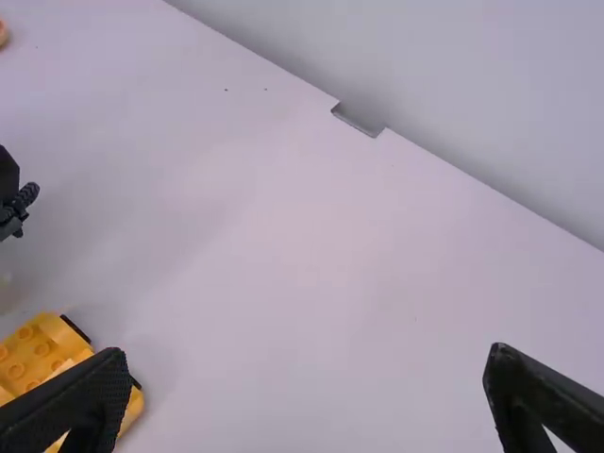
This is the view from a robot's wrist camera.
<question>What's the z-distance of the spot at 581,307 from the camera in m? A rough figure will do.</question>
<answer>0.35</answer>
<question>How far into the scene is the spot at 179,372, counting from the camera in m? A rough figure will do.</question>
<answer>0.25</answer>
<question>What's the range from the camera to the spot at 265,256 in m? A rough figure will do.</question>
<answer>0.32</answer>
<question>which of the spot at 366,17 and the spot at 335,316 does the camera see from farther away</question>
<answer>spot at 366,17</answer>
